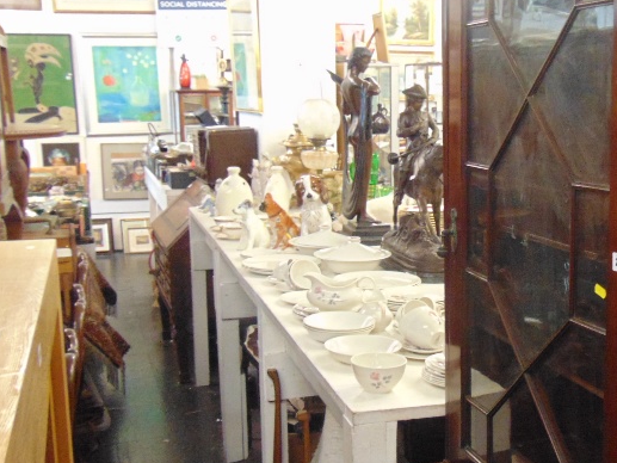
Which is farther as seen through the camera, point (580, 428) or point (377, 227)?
point (377, 227)

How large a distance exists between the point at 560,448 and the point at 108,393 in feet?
13.8

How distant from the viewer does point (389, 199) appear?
13.4 ft

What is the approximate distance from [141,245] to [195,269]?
17.3ft

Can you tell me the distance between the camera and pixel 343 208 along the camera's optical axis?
3821 mm

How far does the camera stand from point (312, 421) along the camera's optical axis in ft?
10.2

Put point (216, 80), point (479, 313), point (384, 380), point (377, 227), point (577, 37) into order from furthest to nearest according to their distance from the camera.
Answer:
point (216, 80) > point (377, 227) > point (384, 380) > point (479, 313) > point (577, 37)

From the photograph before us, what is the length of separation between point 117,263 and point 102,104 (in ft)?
6.23

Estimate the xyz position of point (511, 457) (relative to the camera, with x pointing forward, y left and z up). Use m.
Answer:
(1.53, -0.37, -0.41)

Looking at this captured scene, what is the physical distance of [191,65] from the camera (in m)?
9.37

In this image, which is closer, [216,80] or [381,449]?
[381,449]

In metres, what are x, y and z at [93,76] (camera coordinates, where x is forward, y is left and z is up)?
(10.14, 2.35, 1.70)

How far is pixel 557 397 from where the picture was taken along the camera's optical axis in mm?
1329

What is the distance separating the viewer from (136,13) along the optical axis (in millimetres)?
10164

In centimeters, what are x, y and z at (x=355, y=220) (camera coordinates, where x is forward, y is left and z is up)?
(376, -20, 5)

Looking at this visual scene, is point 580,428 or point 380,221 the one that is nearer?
point 580,428

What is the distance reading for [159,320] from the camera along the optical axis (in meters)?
6.83

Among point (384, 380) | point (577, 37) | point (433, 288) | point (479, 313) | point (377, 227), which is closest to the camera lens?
point (577, 37)

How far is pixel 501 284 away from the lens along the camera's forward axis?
1.51m

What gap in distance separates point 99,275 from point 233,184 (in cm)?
151

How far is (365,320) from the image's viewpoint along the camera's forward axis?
2441 mm

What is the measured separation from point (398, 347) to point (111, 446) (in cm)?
264

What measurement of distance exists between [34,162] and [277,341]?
822cm
